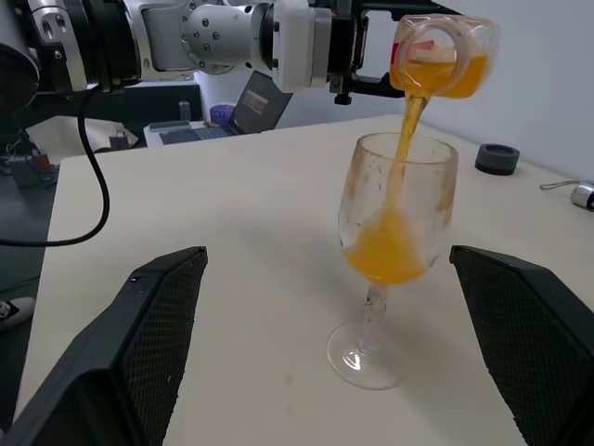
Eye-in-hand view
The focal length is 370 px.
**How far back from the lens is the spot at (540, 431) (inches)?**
It's about 2.7 inches away.

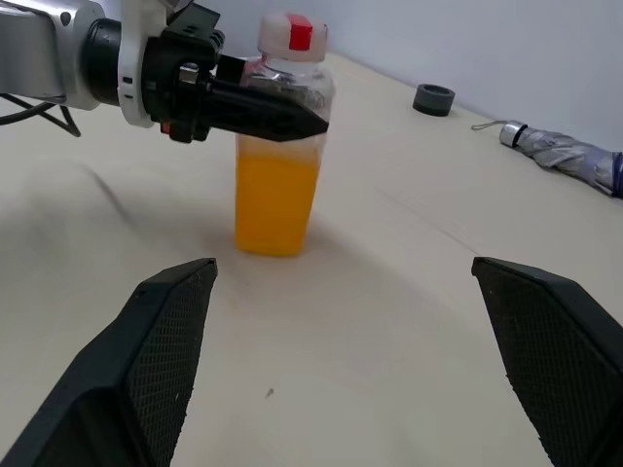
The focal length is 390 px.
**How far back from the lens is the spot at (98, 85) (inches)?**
It's about 9.0 inches away.

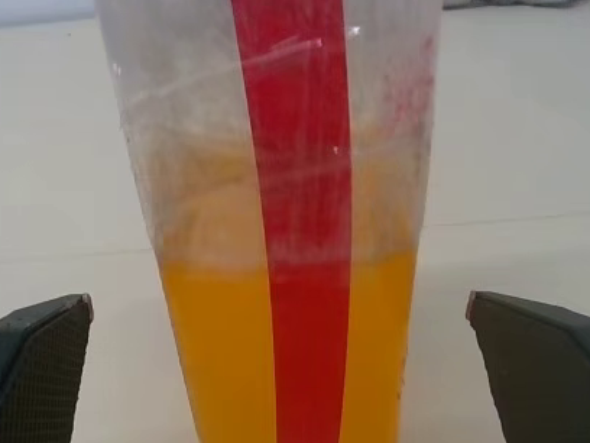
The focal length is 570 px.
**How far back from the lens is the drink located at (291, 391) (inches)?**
It's about 4.0 inches away.

